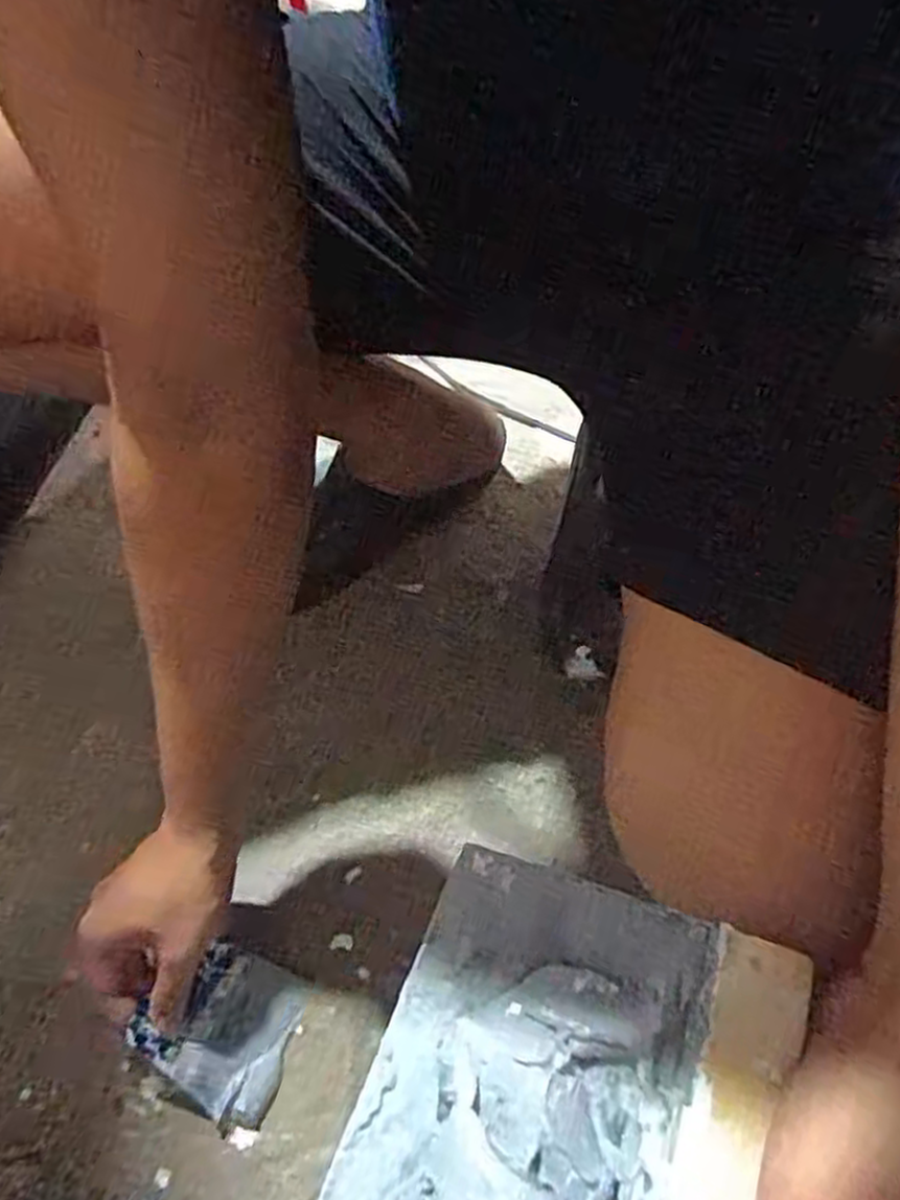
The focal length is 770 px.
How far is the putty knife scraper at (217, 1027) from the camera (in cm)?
51.1
